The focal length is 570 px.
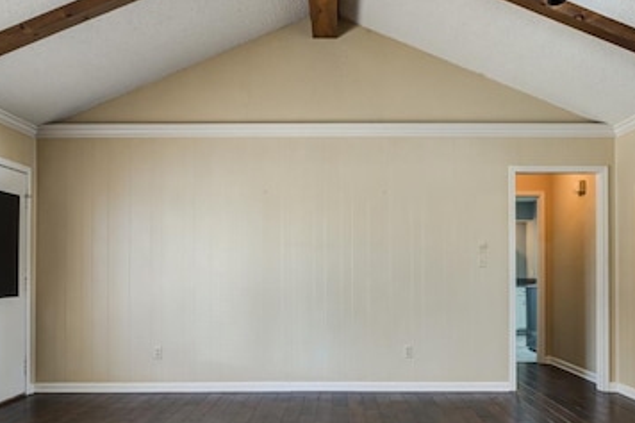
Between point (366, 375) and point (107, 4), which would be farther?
point (366, 375)

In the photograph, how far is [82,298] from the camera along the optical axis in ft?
18.7

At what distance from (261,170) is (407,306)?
1.97m

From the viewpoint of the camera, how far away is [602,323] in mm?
5534

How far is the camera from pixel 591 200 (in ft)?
19.7

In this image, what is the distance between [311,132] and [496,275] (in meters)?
2.32

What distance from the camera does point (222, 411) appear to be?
15.7 feet

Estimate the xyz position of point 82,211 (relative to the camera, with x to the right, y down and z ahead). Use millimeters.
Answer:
(-2326, 16, 5795)

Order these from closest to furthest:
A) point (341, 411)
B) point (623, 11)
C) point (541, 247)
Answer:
point (623, 11) < point (341, 411) < point (541, 247)

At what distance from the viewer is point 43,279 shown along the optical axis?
18.8 ft

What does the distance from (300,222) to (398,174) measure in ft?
3.56

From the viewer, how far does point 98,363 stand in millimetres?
5638

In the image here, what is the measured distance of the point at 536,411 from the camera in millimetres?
4681

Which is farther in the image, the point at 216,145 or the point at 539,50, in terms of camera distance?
the point at 216,145

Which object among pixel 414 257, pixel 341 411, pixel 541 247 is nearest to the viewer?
pixel 341 411

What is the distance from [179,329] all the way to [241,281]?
78 centimetres

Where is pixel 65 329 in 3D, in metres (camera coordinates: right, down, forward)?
(-2.50, 1.18, 5.68)

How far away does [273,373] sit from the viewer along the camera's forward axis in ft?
18.2

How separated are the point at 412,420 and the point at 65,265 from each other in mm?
3695

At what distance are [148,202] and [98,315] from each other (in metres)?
1.22

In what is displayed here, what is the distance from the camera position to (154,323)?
564 cm

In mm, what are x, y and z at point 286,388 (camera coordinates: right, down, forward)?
(-304, 1741, 5513)

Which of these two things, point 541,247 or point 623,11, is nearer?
point 623,11
